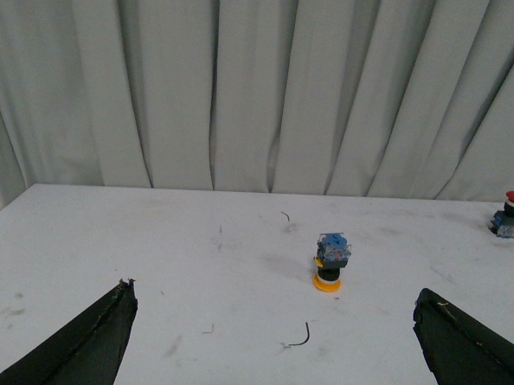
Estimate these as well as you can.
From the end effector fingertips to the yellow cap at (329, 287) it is 386 millimetres.
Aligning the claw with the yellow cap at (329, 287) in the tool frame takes 112 millimetres right and 250 millimetres down.
